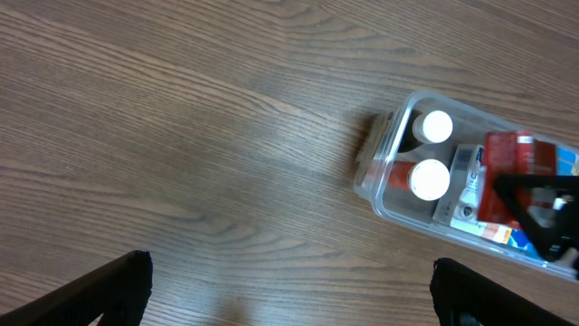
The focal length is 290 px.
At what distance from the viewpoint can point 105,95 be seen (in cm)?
33.8

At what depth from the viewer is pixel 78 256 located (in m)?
0.344

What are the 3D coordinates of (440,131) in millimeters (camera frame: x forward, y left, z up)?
(272, -139, 30)

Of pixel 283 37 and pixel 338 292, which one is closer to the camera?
pixel 283 37

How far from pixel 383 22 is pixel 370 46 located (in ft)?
0.118

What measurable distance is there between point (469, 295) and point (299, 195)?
11.82 inches

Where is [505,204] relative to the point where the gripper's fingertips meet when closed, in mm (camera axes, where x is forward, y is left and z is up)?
(155, -186, -1)

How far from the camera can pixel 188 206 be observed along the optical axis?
35.7 cm

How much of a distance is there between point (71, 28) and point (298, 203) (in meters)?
0.332

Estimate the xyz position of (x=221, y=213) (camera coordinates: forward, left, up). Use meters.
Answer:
(0.362, 0.086, -0.061)

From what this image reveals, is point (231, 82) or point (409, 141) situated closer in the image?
point (409, 141)

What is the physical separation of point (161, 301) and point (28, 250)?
161 millimetres

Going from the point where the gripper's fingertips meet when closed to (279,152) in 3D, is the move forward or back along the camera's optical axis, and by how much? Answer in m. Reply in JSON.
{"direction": "forward", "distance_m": 0.272}

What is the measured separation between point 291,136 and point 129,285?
0.297 meters

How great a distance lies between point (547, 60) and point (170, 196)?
542 millimetres

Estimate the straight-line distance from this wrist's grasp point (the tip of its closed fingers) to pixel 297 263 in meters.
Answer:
0.298

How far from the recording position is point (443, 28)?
38.7cm

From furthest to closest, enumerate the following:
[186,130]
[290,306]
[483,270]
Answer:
[483,270], [290,306], [186,130]

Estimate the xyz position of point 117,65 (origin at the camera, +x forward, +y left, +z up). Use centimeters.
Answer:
(33.8, 20.1, 11.4)

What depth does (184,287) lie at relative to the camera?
361 mm

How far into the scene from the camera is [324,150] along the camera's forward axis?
37.5 centimetres

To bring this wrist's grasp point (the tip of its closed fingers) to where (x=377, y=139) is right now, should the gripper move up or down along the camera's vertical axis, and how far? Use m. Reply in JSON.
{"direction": "up", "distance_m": 0.062}

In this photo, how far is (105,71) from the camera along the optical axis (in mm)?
337

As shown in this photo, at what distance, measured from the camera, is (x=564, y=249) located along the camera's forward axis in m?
0.201

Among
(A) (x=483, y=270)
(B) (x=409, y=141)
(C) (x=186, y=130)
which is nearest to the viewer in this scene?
(B) (x=409, y=141)

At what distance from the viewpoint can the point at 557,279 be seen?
0.431m
